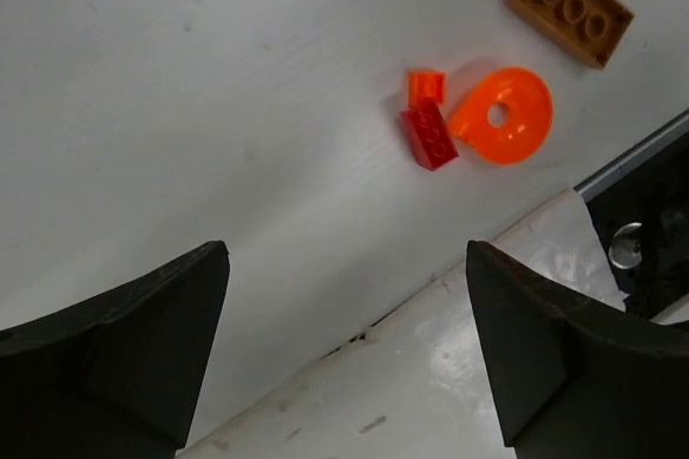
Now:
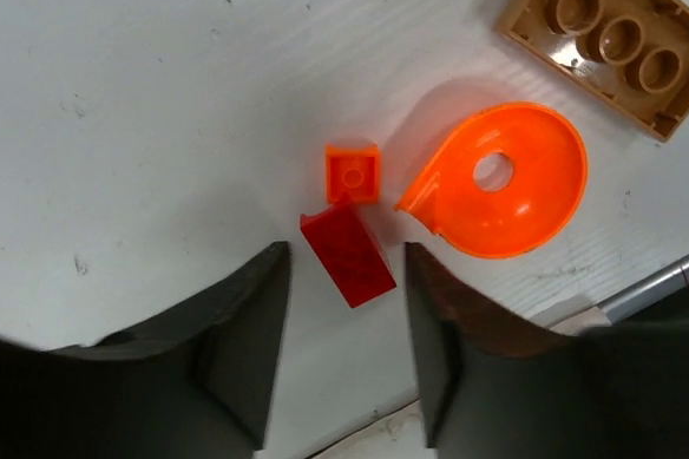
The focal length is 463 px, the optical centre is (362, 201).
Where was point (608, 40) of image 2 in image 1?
[567, 8]
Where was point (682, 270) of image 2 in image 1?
[619, 166]
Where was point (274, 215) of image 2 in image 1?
[376, 119]
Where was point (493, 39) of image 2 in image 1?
[504, 9]
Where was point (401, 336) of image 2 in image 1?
[452, 211]
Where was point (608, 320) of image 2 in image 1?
[582, 199]
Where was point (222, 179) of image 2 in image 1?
[347, 94]
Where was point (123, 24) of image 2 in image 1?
out of view
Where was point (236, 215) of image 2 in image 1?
[353, 119]
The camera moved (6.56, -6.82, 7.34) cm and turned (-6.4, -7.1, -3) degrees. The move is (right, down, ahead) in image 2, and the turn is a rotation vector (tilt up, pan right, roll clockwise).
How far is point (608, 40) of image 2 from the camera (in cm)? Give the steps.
Match in image 1: (567, 8)
Lens distortion: small
With the camera's turn undone = (567, 8) rotated by (6.4, 7.1, 3) degrees = (667, -58)
Shift in y = -58 - 40 = -98 px
Pixels from centre = -58 - 201 = -259 px
Depth = (focal length × move down - pixels from centre × move ahead) / shift = (463 × (-6.82) - (-259) × 7.34) / (-98) = (-3157.66 - (-1901.06)) / (-98) = -1256.6 / (-98) = 12.8 cm
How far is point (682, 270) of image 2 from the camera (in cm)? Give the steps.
Match in image 1: (619, 166)
Lens distortion: small
With the camera's turn undone = (619, 166) rotated by (6.4, 7.1, 3) degrees = (708, 125)
Shift in y = 125 - 270 = -145 px
Pixels from centre = 125 - 201 = -76 px
Depth = (focal length × move down - pixels from centre × move ahead) / shift = (463 × (-6.82) - (-76) × 7.34) / (-145) = (-3157.66 - (-557.84)) / (-145) = -2599.82 / (-145) = 17.9 cm
